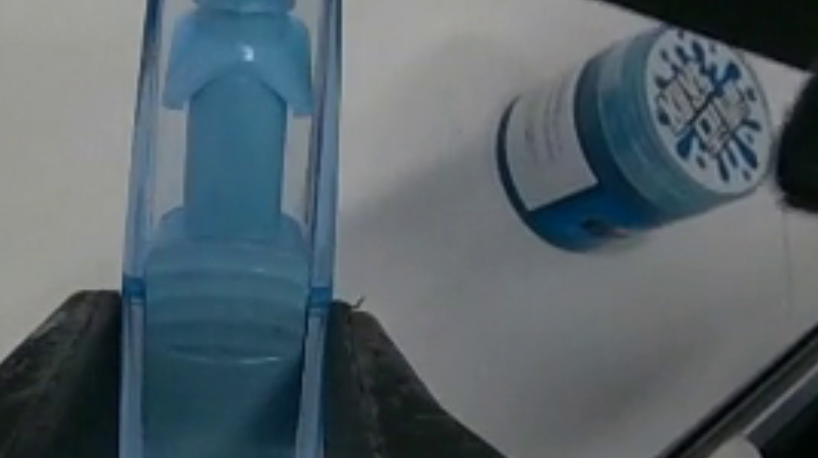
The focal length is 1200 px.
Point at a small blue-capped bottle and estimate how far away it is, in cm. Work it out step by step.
Pixel: (230, 218)
Edges: (129, 235), (330, 247)
Size in the image = sqrt((330 - 129)^2 + (247 - 235)^2) = 201 px
Physical size: about 2.3 cm
Distance from the camera = focal length * physical size / size in the image = 1200 * 2.3 / 201 = 13.7 cm
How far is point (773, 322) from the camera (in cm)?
48.3
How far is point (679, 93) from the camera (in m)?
0.383
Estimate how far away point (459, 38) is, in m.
0.439
